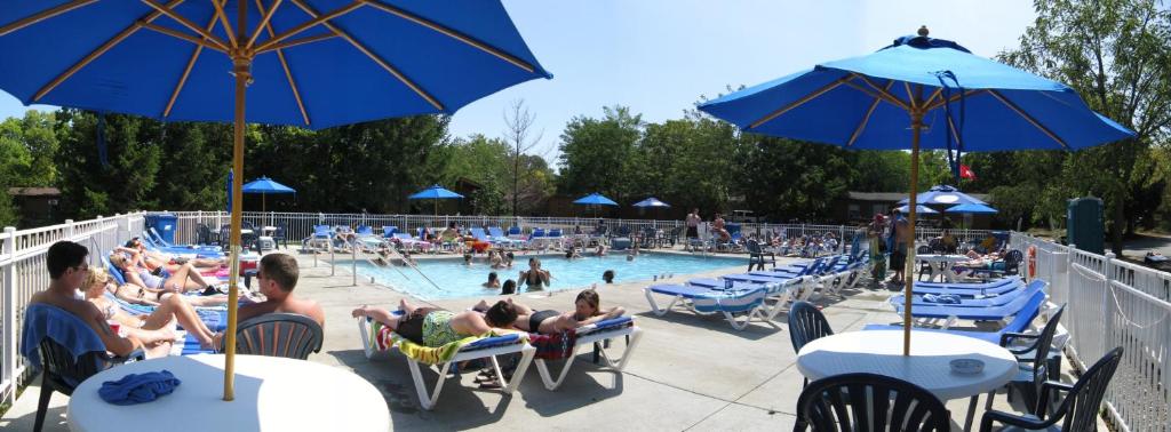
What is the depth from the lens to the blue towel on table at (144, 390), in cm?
232.0
